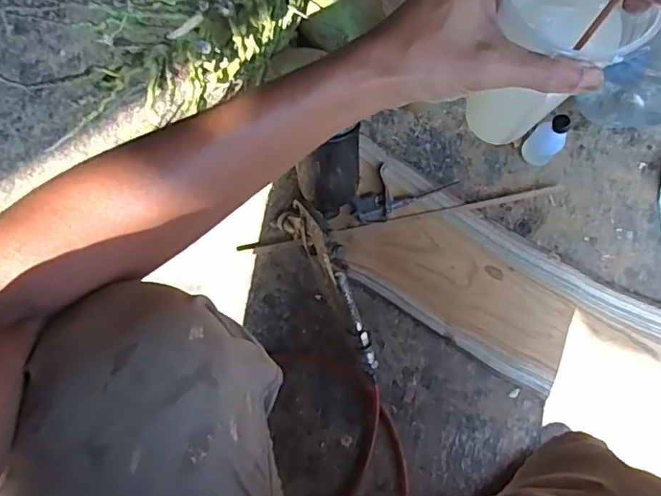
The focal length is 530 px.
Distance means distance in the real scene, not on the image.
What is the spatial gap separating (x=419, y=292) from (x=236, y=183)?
1.343ft

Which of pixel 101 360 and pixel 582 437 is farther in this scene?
pixel 582 437

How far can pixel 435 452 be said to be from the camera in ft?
2.173

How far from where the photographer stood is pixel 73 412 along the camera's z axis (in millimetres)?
264

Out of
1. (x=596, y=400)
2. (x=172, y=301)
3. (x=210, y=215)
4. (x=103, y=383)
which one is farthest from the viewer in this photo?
(x=596, y=400)

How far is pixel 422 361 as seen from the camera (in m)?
0.677

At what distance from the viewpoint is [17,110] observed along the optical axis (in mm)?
758

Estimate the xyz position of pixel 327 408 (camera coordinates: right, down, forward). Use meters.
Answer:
(0.000, 0.196, 0.683)

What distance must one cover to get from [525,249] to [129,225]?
0.520 m

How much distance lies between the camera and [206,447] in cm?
29.0

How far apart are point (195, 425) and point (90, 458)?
0.047 m

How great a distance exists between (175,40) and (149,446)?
45.7cm

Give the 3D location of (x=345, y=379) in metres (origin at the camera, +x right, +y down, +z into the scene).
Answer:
(0.022, 0.162, 0.687)

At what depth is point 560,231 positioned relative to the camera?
2.243ft

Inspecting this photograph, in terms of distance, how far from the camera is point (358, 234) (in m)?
0.694

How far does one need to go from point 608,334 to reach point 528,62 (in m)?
0.482

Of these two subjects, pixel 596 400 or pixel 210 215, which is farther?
pixel 596 400

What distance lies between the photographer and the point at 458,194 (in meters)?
0.696

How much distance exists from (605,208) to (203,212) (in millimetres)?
568

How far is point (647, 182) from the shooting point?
0.679 m

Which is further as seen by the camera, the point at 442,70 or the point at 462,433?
the point at 462,433

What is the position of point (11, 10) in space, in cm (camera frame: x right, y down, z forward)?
(-45.1, -34.1, 76.9)

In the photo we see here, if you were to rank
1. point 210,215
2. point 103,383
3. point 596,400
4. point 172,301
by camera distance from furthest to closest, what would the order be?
point 596,400
point 210,215
point 172,301
point 103,383
